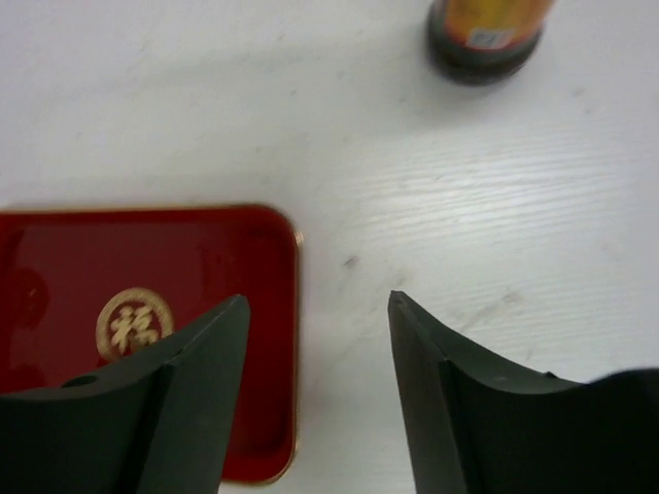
For the fingertips to be even with the red tray at (x=85, y=273), the arm must advance 8.8 cm.
The red tray at (x=85, y=273) is positioned to the gripper's left.
The z-distance from the camera to the gold emblem at (x=136, y=318) is 27.2 cm.
The horizontal offset in the image from the tool tip to the gold emblem at (x=136, y=318) is 12.6 cm to the left.
